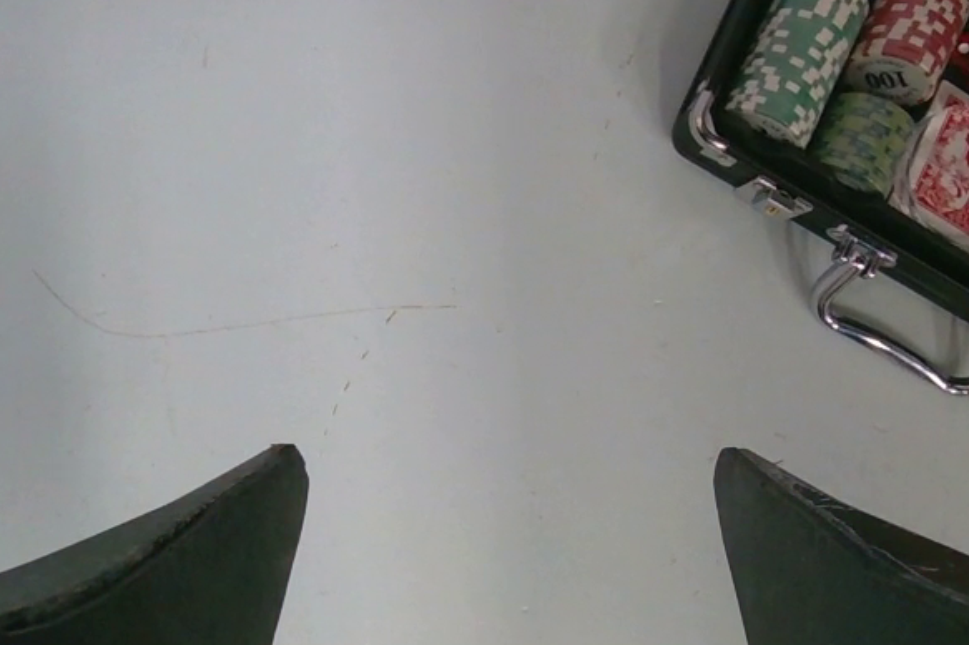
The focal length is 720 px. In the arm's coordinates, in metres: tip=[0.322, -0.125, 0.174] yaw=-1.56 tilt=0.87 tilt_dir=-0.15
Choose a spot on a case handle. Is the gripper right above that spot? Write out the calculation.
Case handle: at (860, 260)
Spot straight below the gripper: (436, 410)
Offset right in the picture ≈ 0.184 m
Offset up in the picture ≈ 0.064 m
Picture right, in the arm's axes = (cos(yaw), sin(yaw)) = (cos(-1.56), sin(-1.56)) = (0.011, -1.000)
Picture up, in the arm's axes = (-sin(yaw), cos(yaw)) = (1.000, 0.011)
Move = offset right × picture right + offset up × picture up = 0.184 × (0.011, -1.000) + 0.064 × (1.000, 0.011) = (0.066, -0.183) m
Target = tip + move = (0.322, -0.125) + (0.066, -0.183) = (0.388, -0.308) m
Distance to move = √(0.066² + (-0.183)²) = 0.195 m
Lined up (within 0.02 m)? 0.195 ≥ 0.02, so no
